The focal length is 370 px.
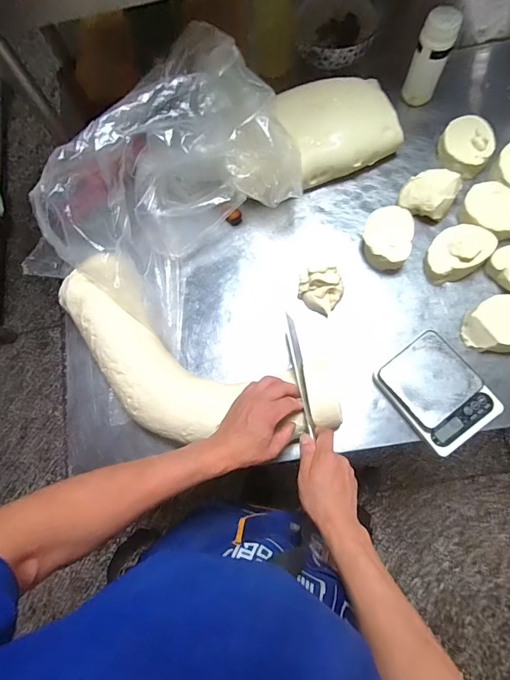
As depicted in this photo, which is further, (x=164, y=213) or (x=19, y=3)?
(x=19, y=3)

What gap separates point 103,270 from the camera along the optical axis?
2.136ft

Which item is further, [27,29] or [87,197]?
[27,29]

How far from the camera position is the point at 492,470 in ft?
4.506

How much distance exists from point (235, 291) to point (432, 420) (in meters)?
0.415

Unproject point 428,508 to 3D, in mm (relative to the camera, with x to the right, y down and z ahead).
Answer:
(635, 615, 1357)

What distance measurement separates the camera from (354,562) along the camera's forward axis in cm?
41.1

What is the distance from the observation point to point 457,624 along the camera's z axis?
1270 millimetres

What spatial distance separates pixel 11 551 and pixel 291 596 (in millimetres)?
244

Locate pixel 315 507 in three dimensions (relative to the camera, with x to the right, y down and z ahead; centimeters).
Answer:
(7.9, 21.7, 48.0)

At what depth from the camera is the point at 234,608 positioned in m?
0.305

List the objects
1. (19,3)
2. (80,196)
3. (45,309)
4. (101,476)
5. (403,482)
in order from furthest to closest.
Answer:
(45,309)
(403,482)
(19,3)
(80,196)
(101,476)

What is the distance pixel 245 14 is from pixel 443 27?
18.66 inches

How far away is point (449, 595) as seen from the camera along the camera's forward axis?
1.288 metres

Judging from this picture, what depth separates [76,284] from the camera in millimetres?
662

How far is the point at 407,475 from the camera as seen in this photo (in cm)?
138.2

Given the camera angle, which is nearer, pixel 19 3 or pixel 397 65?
pixel 19 3

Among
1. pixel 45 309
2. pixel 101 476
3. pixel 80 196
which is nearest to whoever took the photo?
pixel 101 476

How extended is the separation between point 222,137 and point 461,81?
2.150 ft

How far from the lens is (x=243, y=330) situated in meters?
0.709

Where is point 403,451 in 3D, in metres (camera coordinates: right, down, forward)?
(0.558, 0.419, 1.391)

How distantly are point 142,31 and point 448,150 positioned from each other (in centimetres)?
73.1

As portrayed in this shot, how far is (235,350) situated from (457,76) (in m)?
0.852
